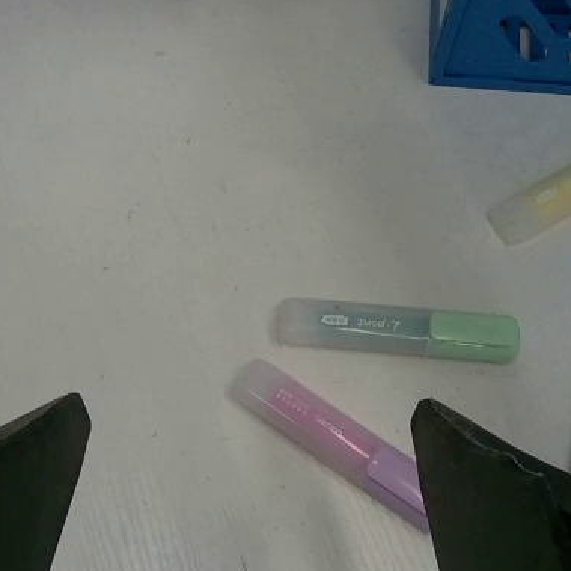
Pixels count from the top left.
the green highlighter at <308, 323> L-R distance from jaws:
Right: 23 mm
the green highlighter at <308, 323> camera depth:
294 mm
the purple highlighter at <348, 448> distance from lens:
272 mm
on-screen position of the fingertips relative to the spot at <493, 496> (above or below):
Above
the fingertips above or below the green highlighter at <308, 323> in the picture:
Below
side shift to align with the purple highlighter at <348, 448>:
Right: 41 mm
